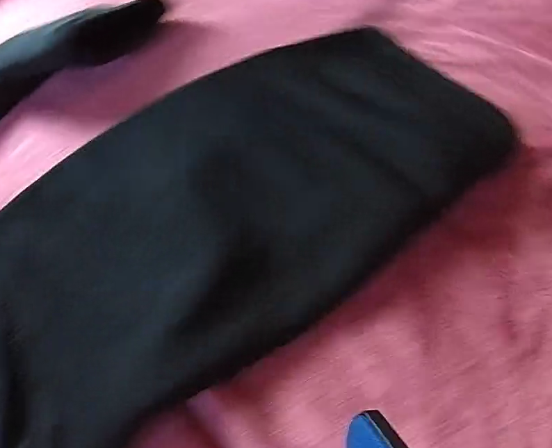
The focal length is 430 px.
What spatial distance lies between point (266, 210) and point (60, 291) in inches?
4.92

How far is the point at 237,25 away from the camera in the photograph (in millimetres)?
353

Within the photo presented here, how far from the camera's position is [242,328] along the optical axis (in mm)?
190

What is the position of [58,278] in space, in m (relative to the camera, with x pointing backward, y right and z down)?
(-0.223, -0.126, 0.030)

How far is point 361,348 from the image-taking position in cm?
18.0

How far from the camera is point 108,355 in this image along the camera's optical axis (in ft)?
0.625

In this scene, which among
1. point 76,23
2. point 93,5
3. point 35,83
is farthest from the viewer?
point 93,5

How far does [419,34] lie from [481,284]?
0.685 feet

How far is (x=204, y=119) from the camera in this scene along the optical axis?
0.860 ft

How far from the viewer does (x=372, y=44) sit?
285mm

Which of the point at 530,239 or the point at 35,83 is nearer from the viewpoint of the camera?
the point at 530,239

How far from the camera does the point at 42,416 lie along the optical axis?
17.8cm

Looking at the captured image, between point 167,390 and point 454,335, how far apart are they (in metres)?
0.131

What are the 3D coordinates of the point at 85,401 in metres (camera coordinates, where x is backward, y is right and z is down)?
(-0.178, -0.090, 0.086)

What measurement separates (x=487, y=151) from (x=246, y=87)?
0.154 m

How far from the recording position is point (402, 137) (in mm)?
231

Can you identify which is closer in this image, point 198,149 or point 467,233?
point 467,233

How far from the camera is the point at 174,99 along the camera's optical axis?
276mm

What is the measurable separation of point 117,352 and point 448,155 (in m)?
0.203

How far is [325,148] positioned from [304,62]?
0.266 ft

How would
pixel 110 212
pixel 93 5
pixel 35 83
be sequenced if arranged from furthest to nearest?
1. pixel 93 5
2. pixel 35 83
3. pixel 110 212

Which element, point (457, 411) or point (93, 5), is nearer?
point (457, 411)

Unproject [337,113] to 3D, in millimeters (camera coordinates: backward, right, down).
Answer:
(-248, 38, -66)
